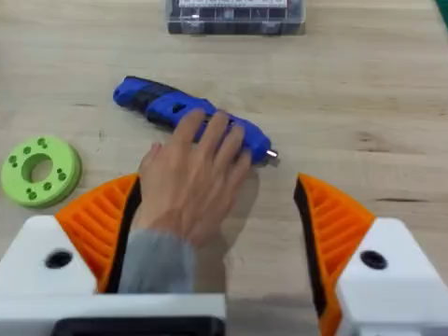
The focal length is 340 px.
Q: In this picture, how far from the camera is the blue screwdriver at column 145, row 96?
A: 15.5 inches
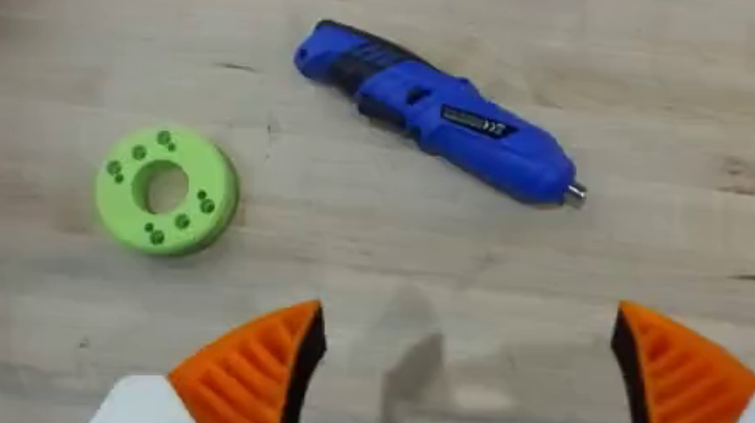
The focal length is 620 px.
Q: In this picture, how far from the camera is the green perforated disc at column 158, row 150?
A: 16.5 inches
